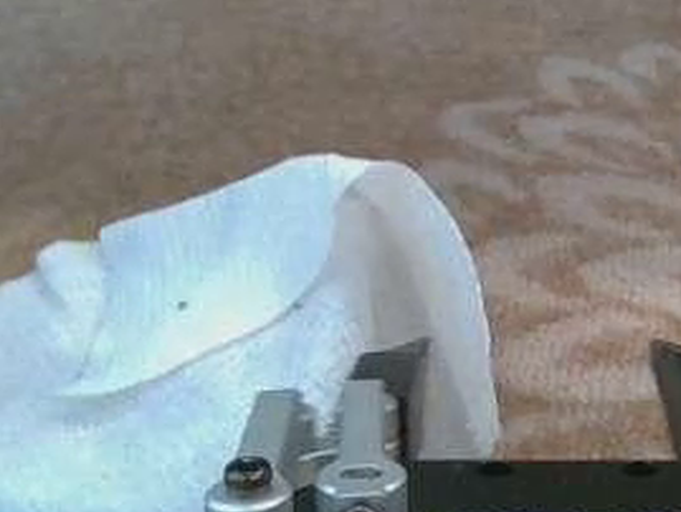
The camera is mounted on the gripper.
<question>Tell me how far into the scene the point at 158,269 sits, measured from the camera.
a. 30 cm
b. 43 cm
c. 21 cm
d. 15 cm</question>
<answer>a</answer>
<question>49 cm — is the point at 570,191 closer than that to the camera?
a. Yes
b. No</question>
<answer>a</answer>
<question>does the camera sit more than 60 cm from the point at 213,333
a. Yes
b. No</question>
<answer>b</answer>
<question>Is the point at 122,11 less than 100 cm from the camera?
a. No
b. Yes</question>
<answer>b</answer>
<question>Straight-line distance, the point at 624,82 to the point at 213,333?
a. 23 cm
b. 34 cm</question>
<answer>a</answer>
<question>30 cm — is the point at 158,21 closer than that to the camera?
a. No
b. Yes</question>
<answer>a</answer>
